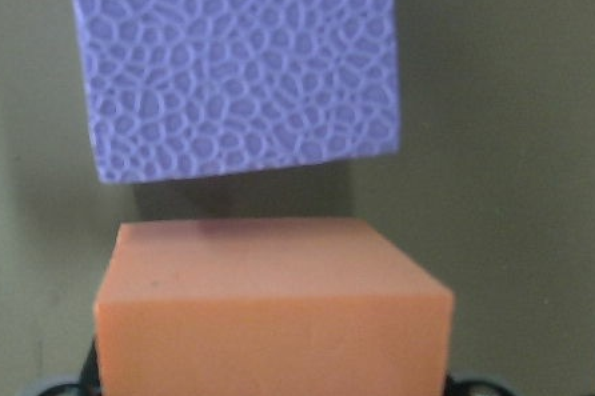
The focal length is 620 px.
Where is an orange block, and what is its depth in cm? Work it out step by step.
Pixel: (274, 350)
Endpoints: (100, 362), (446, 362)
Size in the image = 446 - 100 = 346 px
True size ≈ 6.2 cm
Distance = focal length * true size / size in the image = 620 * 6.2 / 346 = 11.1 cm
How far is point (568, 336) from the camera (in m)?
0.197
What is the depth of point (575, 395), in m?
0.201
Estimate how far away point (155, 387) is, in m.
0.109
